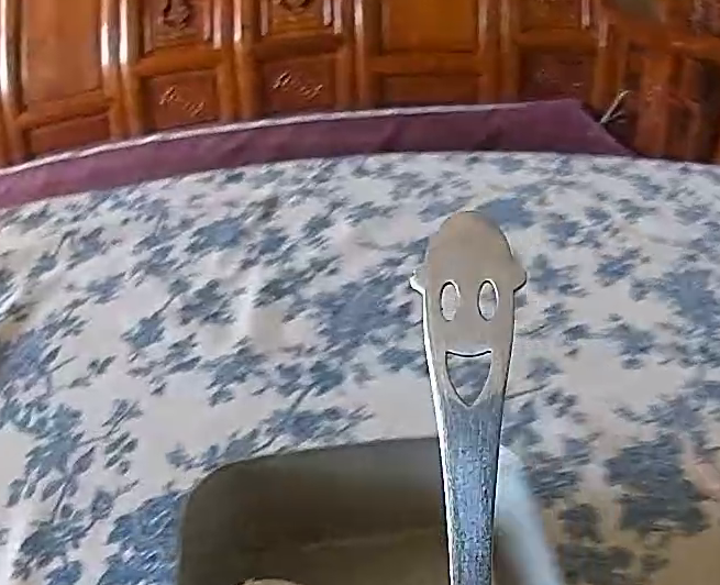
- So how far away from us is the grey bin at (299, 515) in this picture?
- 255 millimeters
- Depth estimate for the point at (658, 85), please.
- 976 millimeters
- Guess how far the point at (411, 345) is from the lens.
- 390 millimeters
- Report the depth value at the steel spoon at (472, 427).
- 100 millimeters
